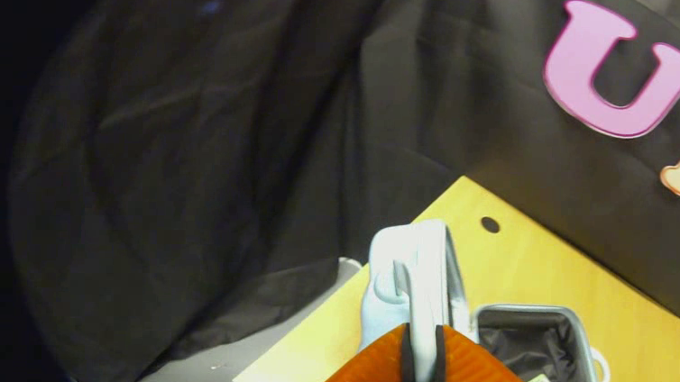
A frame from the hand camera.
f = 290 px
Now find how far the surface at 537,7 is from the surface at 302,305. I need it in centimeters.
139.8

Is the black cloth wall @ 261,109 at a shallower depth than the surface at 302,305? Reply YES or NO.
YES.

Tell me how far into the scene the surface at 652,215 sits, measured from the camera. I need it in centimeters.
35.8

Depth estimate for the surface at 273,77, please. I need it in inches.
22.1

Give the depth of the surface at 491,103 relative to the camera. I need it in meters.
0.565

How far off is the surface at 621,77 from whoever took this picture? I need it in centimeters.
31.5

